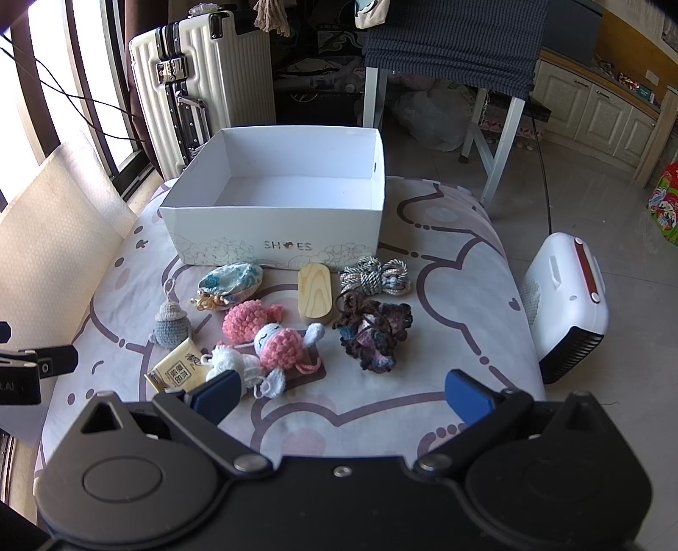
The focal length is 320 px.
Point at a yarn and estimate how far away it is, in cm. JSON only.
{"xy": [375, 335], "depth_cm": 33.4}
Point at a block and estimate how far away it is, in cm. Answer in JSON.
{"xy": [316, 294], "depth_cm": 40.2}
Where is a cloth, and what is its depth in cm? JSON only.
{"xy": [445, 262], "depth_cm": 47.6}
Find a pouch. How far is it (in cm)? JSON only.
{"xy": [231, 277], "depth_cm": 40.4}
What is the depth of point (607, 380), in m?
0.502
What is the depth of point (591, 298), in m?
0.361
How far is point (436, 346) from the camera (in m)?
0.385
